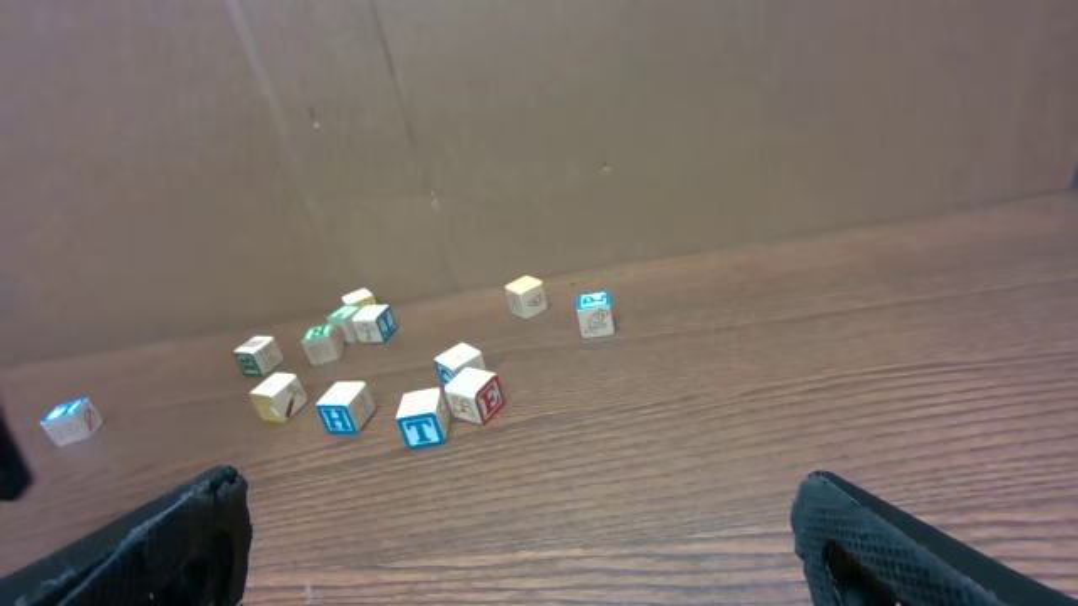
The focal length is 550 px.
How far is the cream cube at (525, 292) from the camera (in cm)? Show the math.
True span ~ 4.1 cm
Edge pixels: (520, 277), (533, 316)
Span in the image = sqrt((533 - 520)**2 + (316 - 277)**2) = 41 px
Distance = focal length * true span / span in the image = 550 * 4.1 / 41 = 55.0 cm
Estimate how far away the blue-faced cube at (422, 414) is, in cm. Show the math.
True span ~ 4.2 cm
Edge pixels: (418, 390), (428, 446)
Span in the image = sqrt((428 - 418)**2 + (446 - 390)**2) = 57 px
Distance = focal length * true span / span in the image = 550 * 4.2 / 57 = 40.5 cm
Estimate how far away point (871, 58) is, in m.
0.518
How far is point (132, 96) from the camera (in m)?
0.585
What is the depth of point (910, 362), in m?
0.378
